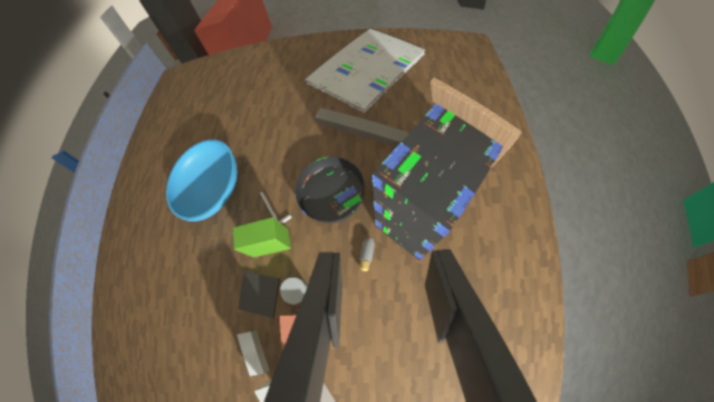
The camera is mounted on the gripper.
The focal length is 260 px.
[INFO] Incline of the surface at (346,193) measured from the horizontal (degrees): 0
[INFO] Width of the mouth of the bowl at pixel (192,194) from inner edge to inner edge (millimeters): 141
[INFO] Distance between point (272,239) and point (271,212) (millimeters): 84
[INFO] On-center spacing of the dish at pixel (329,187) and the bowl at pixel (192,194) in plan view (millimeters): 228
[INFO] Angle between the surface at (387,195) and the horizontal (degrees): 90
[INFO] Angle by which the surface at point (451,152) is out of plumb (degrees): 90
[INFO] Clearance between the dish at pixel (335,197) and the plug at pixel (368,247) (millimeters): 37
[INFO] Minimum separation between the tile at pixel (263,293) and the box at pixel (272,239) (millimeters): 24
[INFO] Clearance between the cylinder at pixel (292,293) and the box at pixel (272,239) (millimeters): 45
